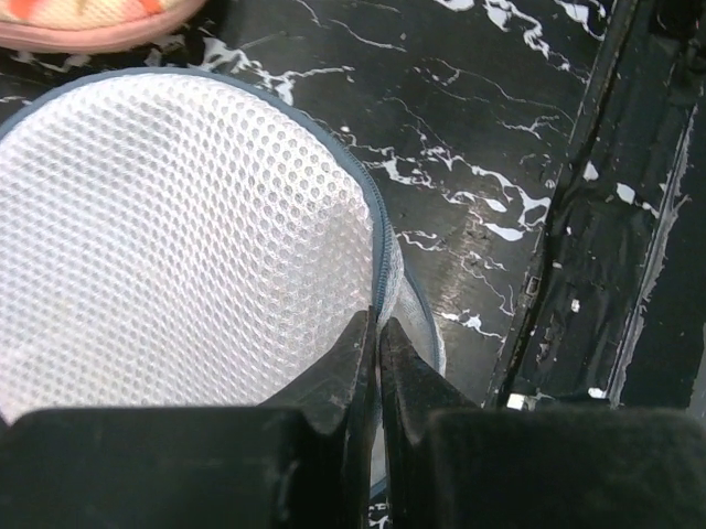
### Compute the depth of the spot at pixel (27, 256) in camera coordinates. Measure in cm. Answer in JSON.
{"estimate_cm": 16.6}

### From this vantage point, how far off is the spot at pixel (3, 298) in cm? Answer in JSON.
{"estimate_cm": 16.8}

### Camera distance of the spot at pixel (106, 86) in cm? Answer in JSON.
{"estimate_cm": 15.3}

